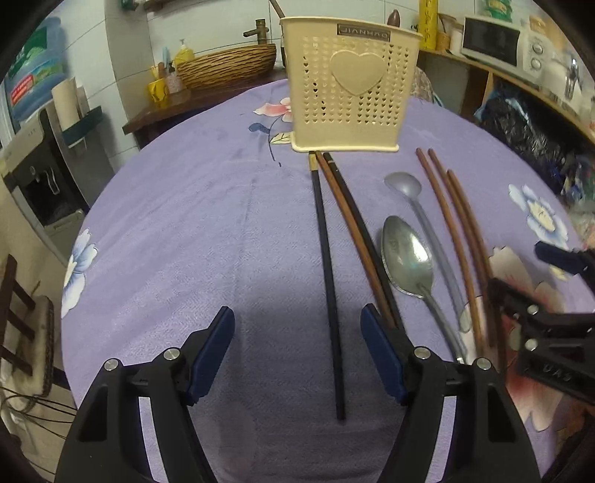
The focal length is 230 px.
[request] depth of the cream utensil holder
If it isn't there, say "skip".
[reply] 0.179 m.
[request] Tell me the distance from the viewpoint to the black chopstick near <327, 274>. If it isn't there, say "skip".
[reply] 0.144 m.
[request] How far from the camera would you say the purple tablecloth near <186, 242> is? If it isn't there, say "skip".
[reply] 0.165 m.
